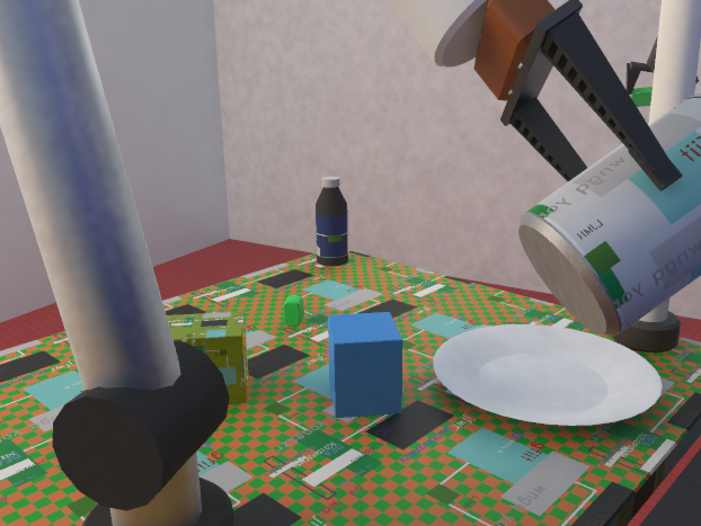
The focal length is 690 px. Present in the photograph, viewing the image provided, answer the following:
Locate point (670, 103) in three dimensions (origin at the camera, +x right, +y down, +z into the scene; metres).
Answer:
(0.368, -0.184, 0.793)

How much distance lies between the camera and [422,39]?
363 mm

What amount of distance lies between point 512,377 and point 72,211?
0.523m

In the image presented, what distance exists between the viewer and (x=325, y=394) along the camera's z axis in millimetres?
749

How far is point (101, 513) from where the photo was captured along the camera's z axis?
1.680 ft

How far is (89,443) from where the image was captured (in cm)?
44.5

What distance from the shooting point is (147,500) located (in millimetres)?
445

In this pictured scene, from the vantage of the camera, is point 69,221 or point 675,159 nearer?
point 675,159

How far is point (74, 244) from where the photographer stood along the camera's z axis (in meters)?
0.420

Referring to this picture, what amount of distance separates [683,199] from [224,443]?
0.489m

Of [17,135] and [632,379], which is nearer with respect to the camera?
[17,135]

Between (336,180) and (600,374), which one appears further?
(336,180)

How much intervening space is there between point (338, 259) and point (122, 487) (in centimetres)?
75.1

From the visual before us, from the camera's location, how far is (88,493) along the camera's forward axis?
45.9 centimetres

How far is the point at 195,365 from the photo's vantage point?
1.613ft

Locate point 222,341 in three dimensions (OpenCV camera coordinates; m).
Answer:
(-0.131, 0.081, 0.709)

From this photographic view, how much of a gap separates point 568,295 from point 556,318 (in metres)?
0.625
